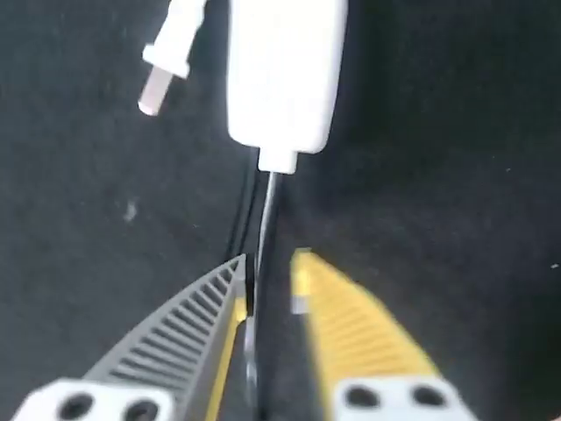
Prompt: distance camera the spot at (450, 94)
Measure in cm.
Response: 12.5 centimetres

Prompt: How much deeper does the spot at (93, 197) sit in the image than the spot at (504, 217), in cm?
Response: 3.6 centimetres

Prompt: So is the spot at (286, 91) further from the camera than 20 centimetres, would you say? True or false?
Response: false

Prompt: Can you tell how far the spot at (192, 378) is from the camera, in cm?
Response: 8.1 centimetres

Prompt: What's the z-distance of the spot at (364, 80) from the camera, in cm?
Response: 12.9 centimetres

Prompt: The spot at (377, 185) is how far from the camera, in cm?
Response: 13.7 centimetres

Prompt: Distance, the spot at (450, 94) to the spot at (192, 378), in cm?
Response: 10.9 centimetres

